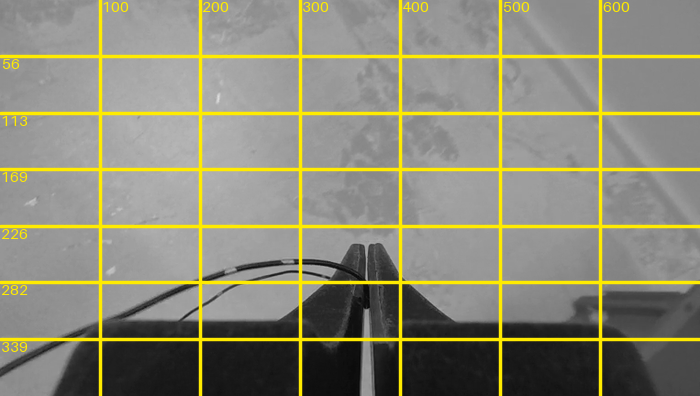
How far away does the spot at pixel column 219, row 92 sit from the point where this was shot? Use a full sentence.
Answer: In this image, the depth of the spot at pixel column 219, row 92 is roughly 13.5 inches.
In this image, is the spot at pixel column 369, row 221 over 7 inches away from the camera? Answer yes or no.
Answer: Yes.
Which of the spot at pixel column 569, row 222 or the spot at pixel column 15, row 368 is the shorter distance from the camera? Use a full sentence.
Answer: Of the two, the spot at pixel column 569, row 222 and the spot at pixel column 15, row 368, the one nearest the camera is the spot at pixel column 15, row 368.
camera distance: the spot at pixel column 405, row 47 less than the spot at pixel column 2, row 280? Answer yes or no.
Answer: No.
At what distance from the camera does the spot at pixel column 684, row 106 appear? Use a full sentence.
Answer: The z-distance from the camera to the spot at pixel column 684, row 106 is 16.3 inches.
